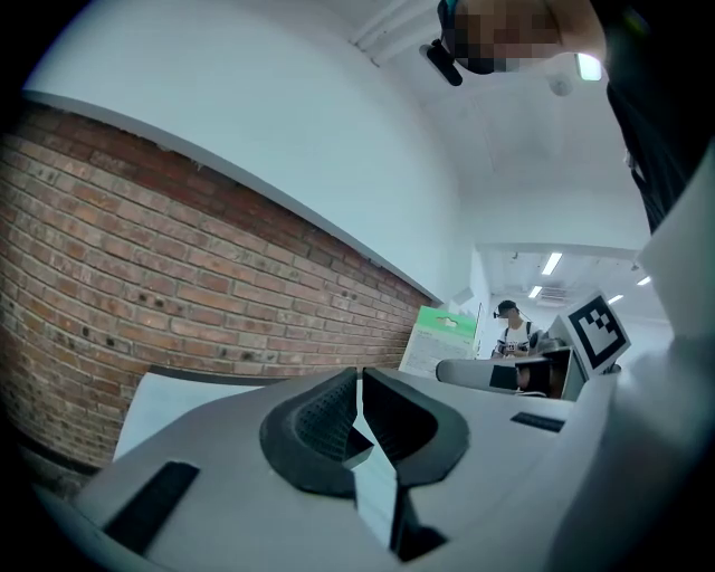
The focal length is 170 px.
Tell me how far it is between the spot at pixel (488, 346) and the carton seen at (446, 336). (in inches) Reply in plain English.
Around 216.1 inches.
At what distance from the camera does the carton seen at (446, 336) appear in inches? Reply in plain English.
6.9 inches.
I need to know: is the spot at pixel (390, 202) over 22 inches from the camera?
yes
Find which of the spot at pixel (244, 343) and the spot at pixel (312, 412) lies farther from the camera. Reply in plain English.
The spot at pixel (244, 343) is further.
Looking at this photo, what's the depth of the spot at pixel (466, 366) in inches? Reply in plain English.
The spot at pixel (466, 366) sits about 5.4 inches away.
Check whether the spot at pixel (264, 261) lies at a greater depth than the spot at pixel (492, 255).
no
How far does the spot at pixel (488, 346) lie from the point of view of this shot in inches? Reply in plain English.
Looks like 155.5 inches.
